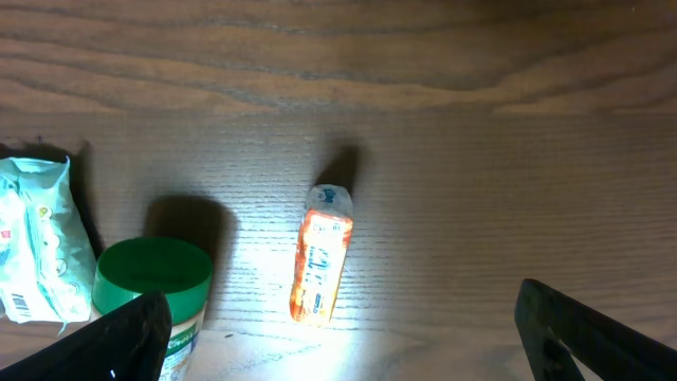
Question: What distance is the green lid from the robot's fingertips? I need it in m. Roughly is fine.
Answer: ~0.16 m.

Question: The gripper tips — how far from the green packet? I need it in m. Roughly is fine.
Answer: ~0.23 m.

